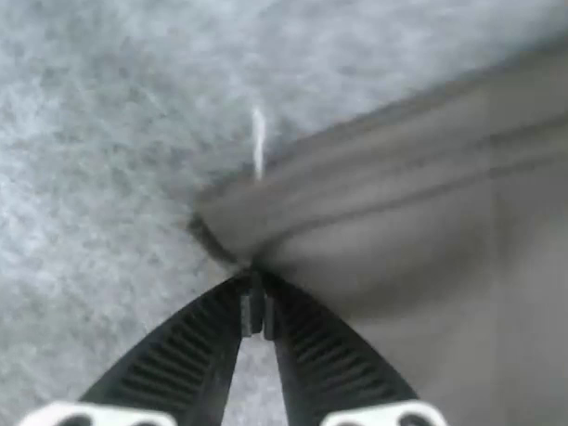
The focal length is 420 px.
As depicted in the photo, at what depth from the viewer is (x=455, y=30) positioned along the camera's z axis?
0.093 meters

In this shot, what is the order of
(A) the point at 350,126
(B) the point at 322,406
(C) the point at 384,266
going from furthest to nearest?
(C) the point at 384,266
(A) the point at 350,126
(B) the point at 322,406

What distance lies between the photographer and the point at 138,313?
133 mm

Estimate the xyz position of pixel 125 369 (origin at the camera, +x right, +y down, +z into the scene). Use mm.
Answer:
(-32, 32, 87)

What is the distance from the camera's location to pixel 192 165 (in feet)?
0.360

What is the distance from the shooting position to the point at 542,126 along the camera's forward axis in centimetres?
10.4

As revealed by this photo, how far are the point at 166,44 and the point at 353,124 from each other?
4.8cm

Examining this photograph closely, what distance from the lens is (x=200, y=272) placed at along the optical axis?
0.125 metres

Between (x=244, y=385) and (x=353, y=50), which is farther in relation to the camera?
(x=244, y=385)

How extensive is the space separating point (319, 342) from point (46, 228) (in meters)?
0.082

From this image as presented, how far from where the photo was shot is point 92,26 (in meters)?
0.096

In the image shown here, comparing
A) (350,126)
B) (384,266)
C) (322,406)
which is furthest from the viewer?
(384,266)

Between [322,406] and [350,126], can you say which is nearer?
[322,406]

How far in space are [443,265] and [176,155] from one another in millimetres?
83

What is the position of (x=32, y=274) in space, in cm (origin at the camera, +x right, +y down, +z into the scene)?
(-7.5, 1.8, 12.6)

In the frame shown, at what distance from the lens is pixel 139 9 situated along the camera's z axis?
94 mm

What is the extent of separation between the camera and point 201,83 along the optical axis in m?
0.100

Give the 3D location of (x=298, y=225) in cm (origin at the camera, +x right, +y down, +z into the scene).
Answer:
(0.4, 0.3, 11.9)

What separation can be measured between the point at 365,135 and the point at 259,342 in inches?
2.92

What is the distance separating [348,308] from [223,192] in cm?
5.6

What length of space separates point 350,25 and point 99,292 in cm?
10.4

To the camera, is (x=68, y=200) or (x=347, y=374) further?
(x=68, y=200)

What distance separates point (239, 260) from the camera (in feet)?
0.405
